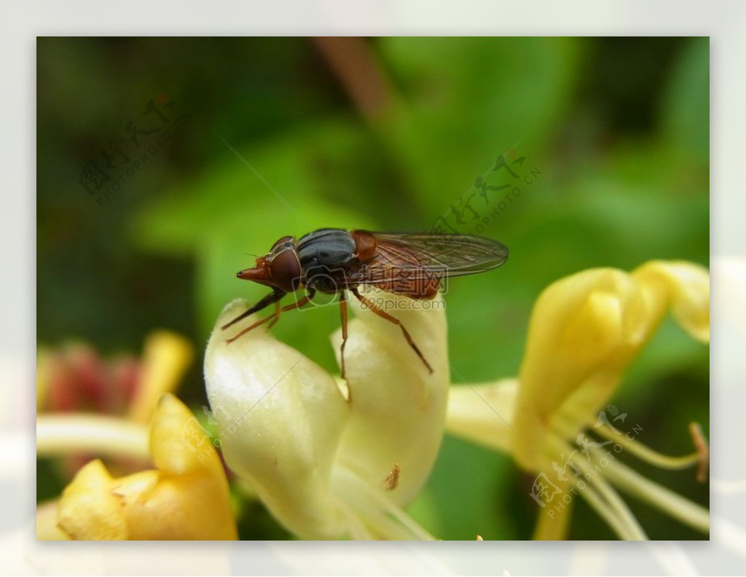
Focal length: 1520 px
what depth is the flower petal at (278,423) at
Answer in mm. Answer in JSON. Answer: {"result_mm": 60}
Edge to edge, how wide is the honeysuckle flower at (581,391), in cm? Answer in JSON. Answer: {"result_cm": 1.3}
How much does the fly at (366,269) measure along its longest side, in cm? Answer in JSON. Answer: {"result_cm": 1.1}
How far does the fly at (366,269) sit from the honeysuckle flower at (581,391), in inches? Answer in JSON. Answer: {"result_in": 0.4}
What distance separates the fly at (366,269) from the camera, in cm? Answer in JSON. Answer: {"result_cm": 6.3}
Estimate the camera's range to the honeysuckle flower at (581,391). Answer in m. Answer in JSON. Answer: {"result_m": 0.066}
